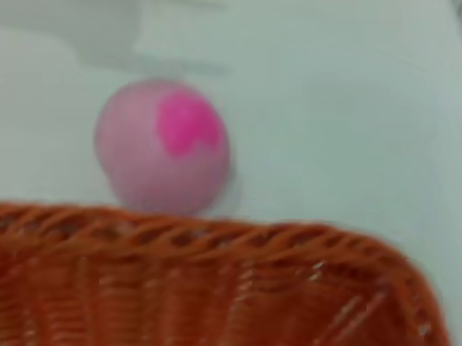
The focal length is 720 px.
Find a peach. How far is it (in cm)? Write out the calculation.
Location: (164, 143)
Opposite edges: (96, 147), (229, 147)
Apparent span = 229 - 96 = 133 px
Actual span ~ 6.6 cm
Distance = focal length * actual span / apparent span = 720 * 6.6 / 133 = 35.7 cm
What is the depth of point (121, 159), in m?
0.35
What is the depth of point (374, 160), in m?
0.44
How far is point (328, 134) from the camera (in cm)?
44.4
